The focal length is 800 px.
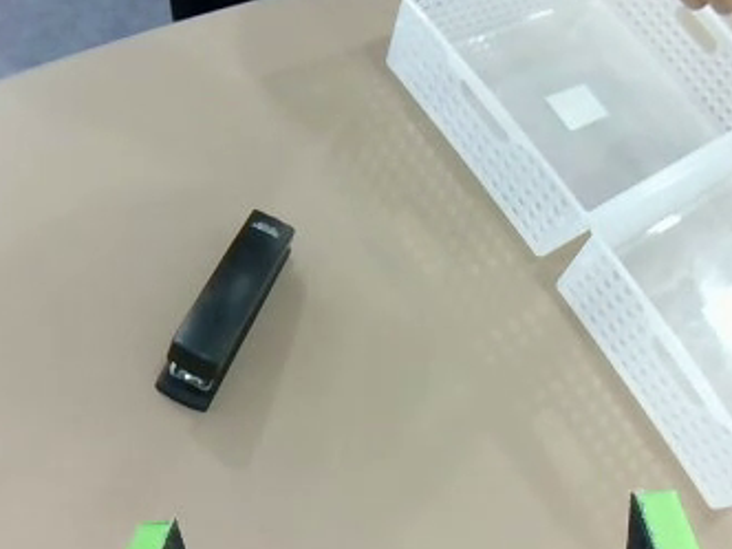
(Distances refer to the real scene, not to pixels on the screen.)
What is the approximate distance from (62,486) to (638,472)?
0.358 meters

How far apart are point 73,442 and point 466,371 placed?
24.1 cm

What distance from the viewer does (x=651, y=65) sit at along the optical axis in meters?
0.696

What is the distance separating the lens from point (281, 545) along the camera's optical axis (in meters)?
0.417

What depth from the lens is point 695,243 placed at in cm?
60.8

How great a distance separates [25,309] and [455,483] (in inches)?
10.75

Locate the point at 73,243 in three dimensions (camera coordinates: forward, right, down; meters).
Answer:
(0.464, -0.177, -0.020)

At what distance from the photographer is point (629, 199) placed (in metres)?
0.506

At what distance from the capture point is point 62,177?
1.580 ft

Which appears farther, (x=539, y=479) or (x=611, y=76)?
(x=611, y=76)

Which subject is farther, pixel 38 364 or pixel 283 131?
pixel 283 131

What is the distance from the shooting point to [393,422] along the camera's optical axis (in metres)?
0.468

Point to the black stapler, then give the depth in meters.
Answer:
(230, 311), 0.417 meters

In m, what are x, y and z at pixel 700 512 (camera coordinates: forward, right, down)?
(0.498, 0.230, 0.160)

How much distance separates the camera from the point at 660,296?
571 mm

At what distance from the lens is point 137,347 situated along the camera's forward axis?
0.446 metres

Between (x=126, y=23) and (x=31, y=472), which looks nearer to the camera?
(x=31, y=472)

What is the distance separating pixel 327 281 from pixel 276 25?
8.63 inches
